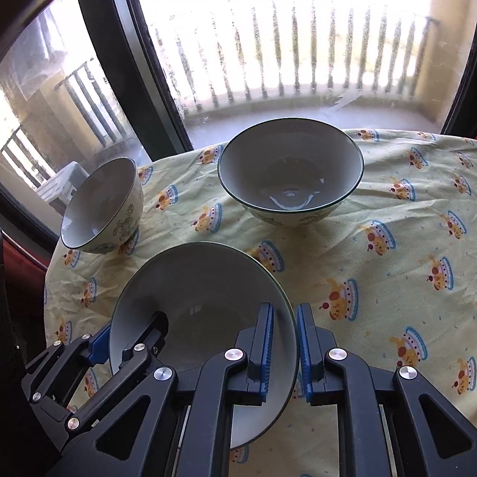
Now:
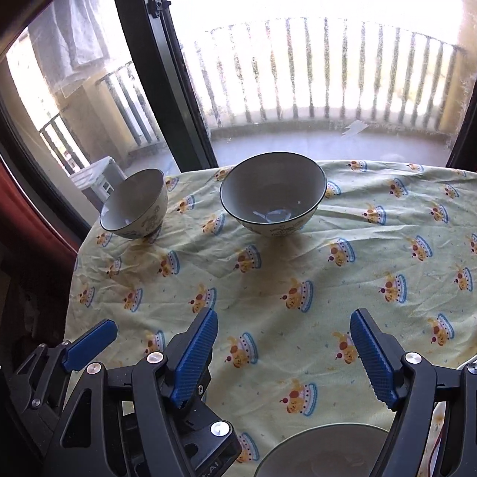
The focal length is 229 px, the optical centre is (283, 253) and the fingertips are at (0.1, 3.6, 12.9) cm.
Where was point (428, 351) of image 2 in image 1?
out of view
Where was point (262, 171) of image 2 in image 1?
[269, 143]
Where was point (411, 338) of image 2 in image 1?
[464, 327]
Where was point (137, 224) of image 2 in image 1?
[107, 233]
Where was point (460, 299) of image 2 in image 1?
out of view
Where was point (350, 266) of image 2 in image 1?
[392, 253]
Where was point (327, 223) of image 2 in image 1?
[354, 203]
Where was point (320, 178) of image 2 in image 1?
[350, 147]
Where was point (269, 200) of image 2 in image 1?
[283, 180]
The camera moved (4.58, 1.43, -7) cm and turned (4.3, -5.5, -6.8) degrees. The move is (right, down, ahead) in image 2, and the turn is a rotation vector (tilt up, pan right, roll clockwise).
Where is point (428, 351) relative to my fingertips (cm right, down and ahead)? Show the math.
In image 1: out of view, so can't triangulate
Estimated depth ≈ 20.4 cm
Right of the camera ≈ 16.5 cm
Down from the camera ≈ 11.2 cm
Offset = (right, down, depth) − fingertips = (16.5, 11.2, 20.4) − (0.1, 3.6, 12.9) = (16.4, 7.6, 7.5) cm
Would closing now pinch that exact spot? no
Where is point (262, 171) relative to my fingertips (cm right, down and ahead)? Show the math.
In image 1: (269, 143)
Lens distortion: large, but it mostly cancels out here
Corrected for the turn = (269, 143) rotated by (-4.3, 5.5, 6.8) degrees = (303, 164)
Disparity in x = 303 − 262 = 41 px
Pixels from centre = 303 − 283 = 20 px
Depth = (focal length × move right − pixels from centre × move ahead) / disparity = (229 × 4.58 − 20 × (-7)) / 41 = (1048.82 − (-140)) / 41 = 1188.82 / 41 = 29.0 cm
Right of the camera ≈ -2.8 cm
Down from the camera ≈ -10.9 cm
Offset = (right, down, depth) − fingertips = (-2.8, -10.9, 29.0) − (0.1, 3.6, 12.9) = (-2.9, -14.5, 16.1) cm
Would closing now pinch that exact spot? no
